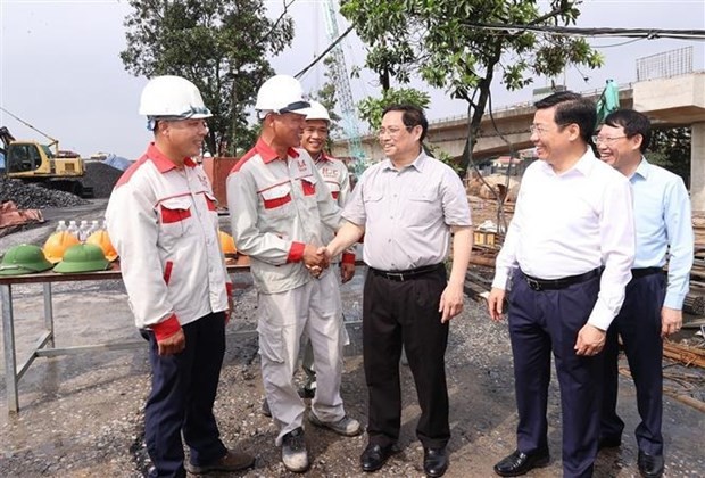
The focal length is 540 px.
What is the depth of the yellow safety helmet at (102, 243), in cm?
365.3
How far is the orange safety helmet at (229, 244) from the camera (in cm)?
373.6
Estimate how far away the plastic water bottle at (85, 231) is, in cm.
408.2
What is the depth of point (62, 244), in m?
3.621
